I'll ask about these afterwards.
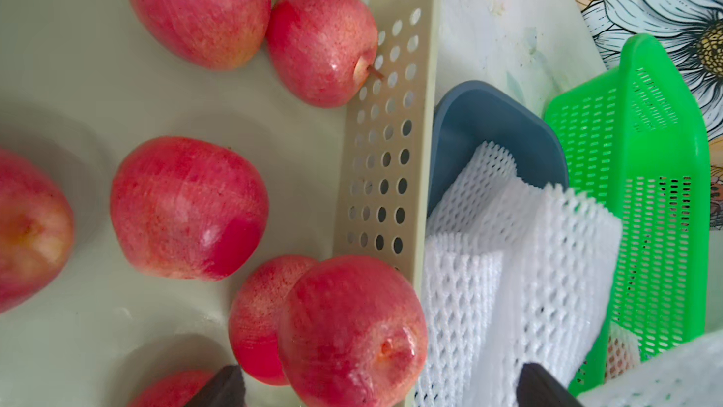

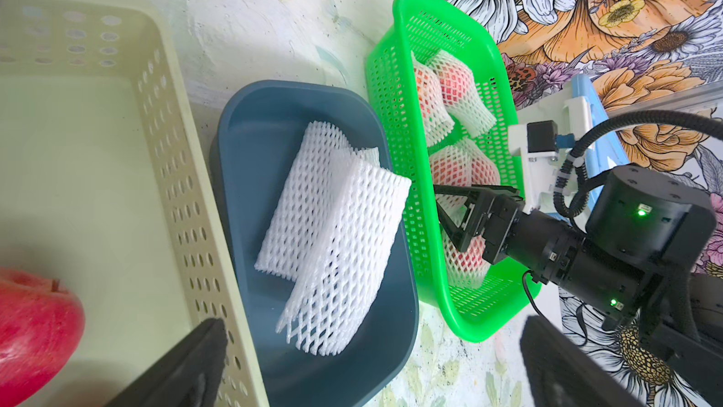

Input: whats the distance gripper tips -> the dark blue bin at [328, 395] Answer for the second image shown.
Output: The dark blue bin at [328, 395] is 0.198 meters away.
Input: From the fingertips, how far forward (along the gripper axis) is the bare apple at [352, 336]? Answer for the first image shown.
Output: The bare apple at [352, 336]: 0.021 meters.
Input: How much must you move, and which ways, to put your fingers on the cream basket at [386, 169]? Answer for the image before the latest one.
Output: Estimate: 0.000 meters to the right, 0.016 meters up and 0.115 meters forward.
